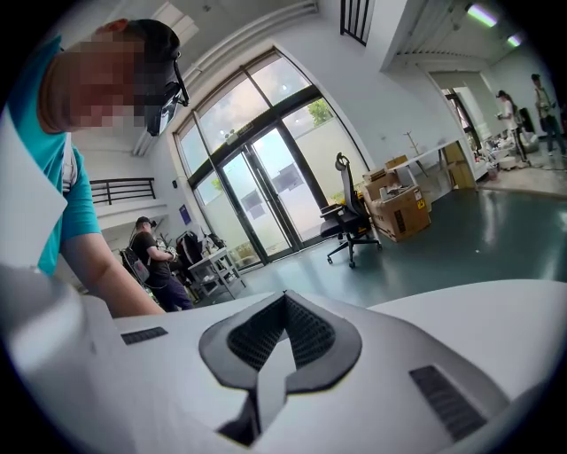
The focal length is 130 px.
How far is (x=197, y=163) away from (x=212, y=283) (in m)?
2.923

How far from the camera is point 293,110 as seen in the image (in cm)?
211.2

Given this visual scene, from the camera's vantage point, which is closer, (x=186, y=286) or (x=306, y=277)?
(x=306, y=277)

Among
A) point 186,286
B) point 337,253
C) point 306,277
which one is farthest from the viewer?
point 186,286

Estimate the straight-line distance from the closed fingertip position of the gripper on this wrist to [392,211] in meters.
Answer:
1.571

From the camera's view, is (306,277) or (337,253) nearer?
(306,277)

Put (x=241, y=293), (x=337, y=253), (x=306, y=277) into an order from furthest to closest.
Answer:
(x=241, y=293)
(x=337, y=253)
(x=306, y=277)

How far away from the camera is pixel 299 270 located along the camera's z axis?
1.894 meters

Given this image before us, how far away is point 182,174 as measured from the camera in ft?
9.594

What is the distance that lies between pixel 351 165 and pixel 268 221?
1869 millimetres

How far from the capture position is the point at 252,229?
2.864 meters

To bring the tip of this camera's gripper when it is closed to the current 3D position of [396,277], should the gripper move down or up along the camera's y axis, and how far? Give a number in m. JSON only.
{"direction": "down", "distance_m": 0.364}

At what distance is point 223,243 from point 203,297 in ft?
4.580

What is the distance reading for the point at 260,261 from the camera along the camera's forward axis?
2909mm

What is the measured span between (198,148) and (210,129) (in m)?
0.581

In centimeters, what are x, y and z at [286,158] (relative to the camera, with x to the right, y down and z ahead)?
(6.5, -124.1, 235.3)

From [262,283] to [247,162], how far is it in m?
2.288

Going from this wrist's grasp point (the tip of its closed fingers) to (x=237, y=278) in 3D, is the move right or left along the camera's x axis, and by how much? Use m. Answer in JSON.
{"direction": "left", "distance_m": 0.792}

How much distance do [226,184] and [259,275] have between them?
2.035m

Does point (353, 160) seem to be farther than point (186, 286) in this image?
No

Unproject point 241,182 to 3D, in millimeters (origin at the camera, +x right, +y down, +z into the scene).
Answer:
(-877, -899, 2693)

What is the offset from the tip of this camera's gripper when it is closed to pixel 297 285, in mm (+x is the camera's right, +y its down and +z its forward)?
(178, 676, 1438)

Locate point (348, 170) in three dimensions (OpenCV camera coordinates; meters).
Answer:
(0.641, -0.531, 1.190)

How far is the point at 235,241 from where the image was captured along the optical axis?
3064 mm

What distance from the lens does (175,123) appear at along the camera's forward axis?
8.919 ft

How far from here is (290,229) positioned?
261.4 centimetres

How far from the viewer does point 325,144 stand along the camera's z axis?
2.124m
